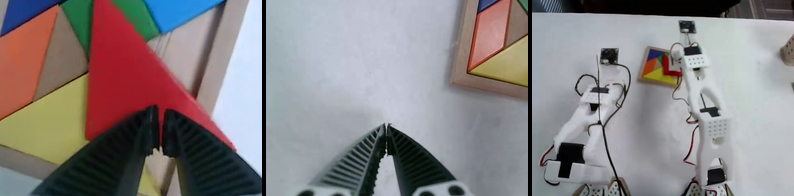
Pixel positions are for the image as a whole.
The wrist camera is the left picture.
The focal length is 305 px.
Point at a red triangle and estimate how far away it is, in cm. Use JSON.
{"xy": [127, 80], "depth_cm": 14.5}
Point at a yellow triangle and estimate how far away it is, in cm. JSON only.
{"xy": [45, 120], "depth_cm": 15.7}
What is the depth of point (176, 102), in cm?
14.2
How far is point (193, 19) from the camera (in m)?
0.148
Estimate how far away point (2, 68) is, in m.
0.157
